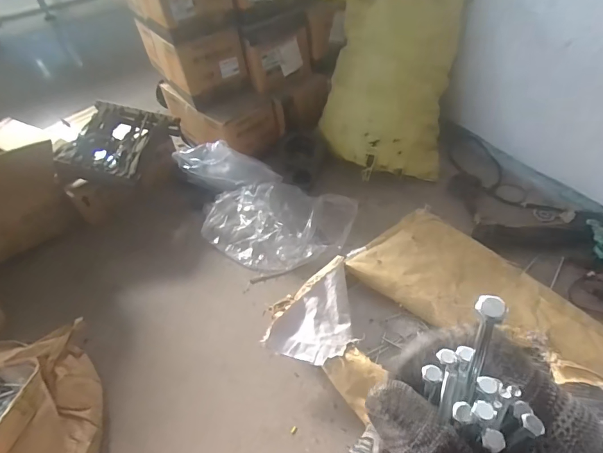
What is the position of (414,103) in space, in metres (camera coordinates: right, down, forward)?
(0.315, -0.344, 1.121)

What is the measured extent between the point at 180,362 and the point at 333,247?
0.469 m

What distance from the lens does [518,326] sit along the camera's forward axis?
782 millimetres

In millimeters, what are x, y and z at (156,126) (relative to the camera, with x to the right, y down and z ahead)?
(-445, -307, 1235)

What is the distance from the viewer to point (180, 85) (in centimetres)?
123.1

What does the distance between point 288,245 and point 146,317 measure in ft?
1.300

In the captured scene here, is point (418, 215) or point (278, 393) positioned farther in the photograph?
point (418, 215)

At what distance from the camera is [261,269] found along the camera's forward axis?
1.041m

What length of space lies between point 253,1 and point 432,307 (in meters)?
0.933

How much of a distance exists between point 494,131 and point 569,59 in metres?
0.271

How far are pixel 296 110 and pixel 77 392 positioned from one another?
3.148 ft

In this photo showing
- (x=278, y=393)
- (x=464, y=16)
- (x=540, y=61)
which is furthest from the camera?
(x=464, y=16)

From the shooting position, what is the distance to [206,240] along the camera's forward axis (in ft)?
3.621

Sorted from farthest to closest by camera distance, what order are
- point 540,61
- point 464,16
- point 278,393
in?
1. point 464,16
2. point 540,61
3. point 278,393

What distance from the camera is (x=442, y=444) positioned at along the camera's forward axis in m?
0.156

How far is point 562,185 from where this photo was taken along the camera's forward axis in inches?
44.27

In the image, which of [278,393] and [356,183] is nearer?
[278,393]

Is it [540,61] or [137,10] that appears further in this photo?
[137,10]

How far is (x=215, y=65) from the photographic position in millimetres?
1167

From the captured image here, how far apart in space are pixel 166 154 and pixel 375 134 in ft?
2.212

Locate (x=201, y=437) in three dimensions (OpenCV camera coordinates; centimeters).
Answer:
(-19.4, 41.1, 77.7)

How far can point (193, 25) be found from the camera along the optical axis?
1.075m

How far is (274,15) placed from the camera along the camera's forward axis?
3.785 feet
